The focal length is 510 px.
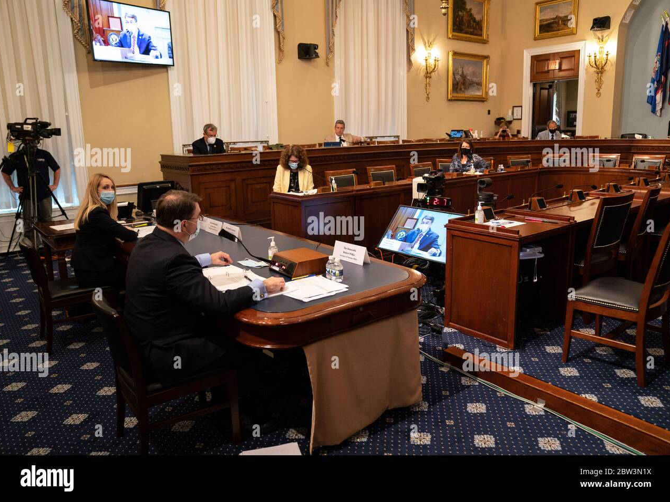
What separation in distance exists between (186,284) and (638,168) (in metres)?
7.52

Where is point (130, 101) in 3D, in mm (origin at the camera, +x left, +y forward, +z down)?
(2976, 7391, -2171)

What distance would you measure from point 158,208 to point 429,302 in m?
2.61

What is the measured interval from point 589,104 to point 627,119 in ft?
3.05

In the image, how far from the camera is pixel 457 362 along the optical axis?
3229mm

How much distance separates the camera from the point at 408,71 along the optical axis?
35.5ft

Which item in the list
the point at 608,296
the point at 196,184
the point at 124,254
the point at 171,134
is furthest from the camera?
the point at 171,134

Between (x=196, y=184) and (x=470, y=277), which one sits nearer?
(x=470, y=277)

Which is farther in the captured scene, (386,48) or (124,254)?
(386,48)

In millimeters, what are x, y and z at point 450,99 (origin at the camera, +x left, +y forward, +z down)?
(-2649, 11652, -3474)

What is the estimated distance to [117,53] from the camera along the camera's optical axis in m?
6.98

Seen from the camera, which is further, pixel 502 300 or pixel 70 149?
pixel 70 149

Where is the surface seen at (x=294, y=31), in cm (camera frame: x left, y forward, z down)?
(72, 896, -386)

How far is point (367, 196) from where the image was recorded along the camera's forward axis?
561 cm

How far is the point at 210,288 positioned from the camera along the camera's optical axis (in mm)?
2194

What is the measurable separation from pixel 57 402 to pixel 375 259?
204cm

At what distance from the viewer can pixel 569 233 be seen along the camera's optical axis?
12.3 ft

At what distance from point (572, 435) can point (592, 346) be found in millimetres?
1187

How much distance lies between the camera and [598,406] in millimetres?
2607

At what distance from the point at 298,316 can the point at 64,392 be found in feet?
6.11

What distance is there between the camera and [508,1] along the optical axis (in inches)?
479

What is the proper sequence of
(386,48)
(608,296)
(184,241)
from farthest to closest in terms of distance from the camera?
(386,48)
(608,296)
(184,241)

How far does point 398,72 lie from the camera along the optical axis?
1052 centimetres
